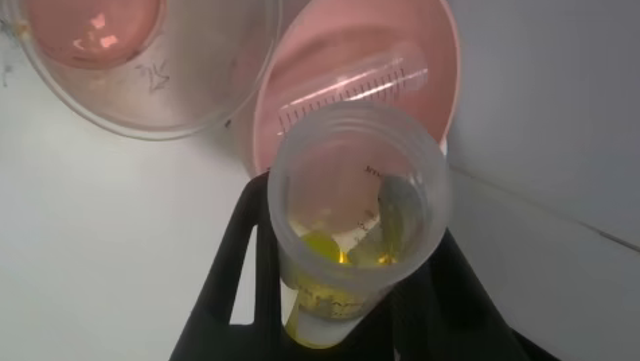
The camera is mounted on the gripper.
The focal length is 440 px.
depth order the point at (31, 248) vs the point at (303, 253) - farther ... the point at (31, 248)
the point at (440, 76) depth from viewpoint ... 28 centimetres
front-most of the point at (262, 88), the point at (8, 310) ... the point at (262, 88)
